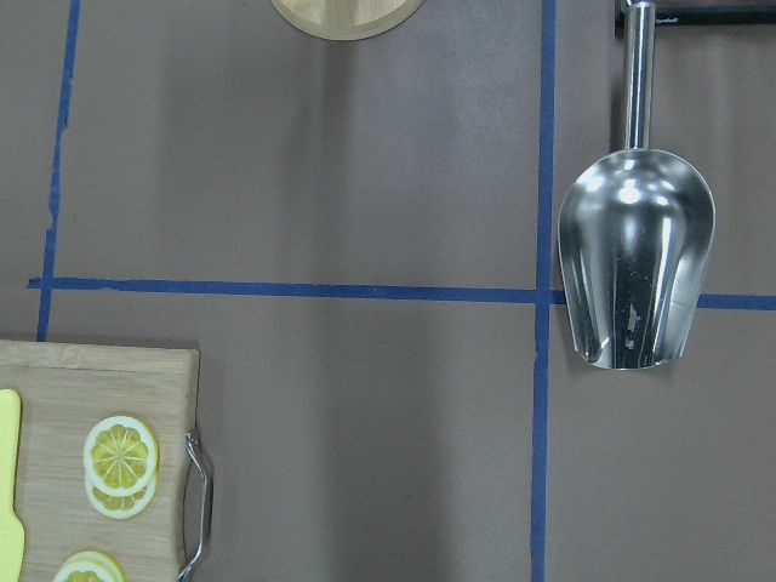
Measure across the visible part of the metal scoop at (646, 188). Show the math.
Real span: about 8.2 cm
Edge pixels: (579, 176), (711, 201)
Span in pixels = sqrt((711 - 579)^2 + (201 - 176)^2) = 134 px
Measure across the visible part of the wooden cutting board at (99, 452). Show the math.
Real span: about 15.2 cm
Edge pixels: (99, 347), (99, 549)
Span in pixels = 549 - 347 = 202 px
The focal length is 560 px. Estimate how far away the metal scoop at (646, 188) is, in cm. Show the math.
Distance from the camera = focal length * real span / span in pixels = 560 * 8.2 / 134 = 34.3 cm
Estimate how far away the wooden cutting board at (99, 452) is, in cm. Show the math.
Distance from the camera = focal length * real span / span in pixels = 560 * 15.2 / 202 = 42.1 cm
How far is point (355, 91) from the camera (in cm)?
44.1
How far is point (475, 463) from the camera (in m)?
0.403
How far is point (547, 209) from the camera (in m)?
0.413
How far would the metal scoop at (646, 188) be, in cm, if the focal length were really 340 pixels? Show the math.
Distance from the camera = focal length * real span / span in pixels = 340 * 8.2 / 134 = 20.8 cm
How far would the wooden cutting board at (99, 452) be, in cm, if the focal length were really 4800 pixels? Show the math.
Distance from the camera = focal length * real span / span in pixels = 4800 * 15.2 / 202 = 361.2 cm
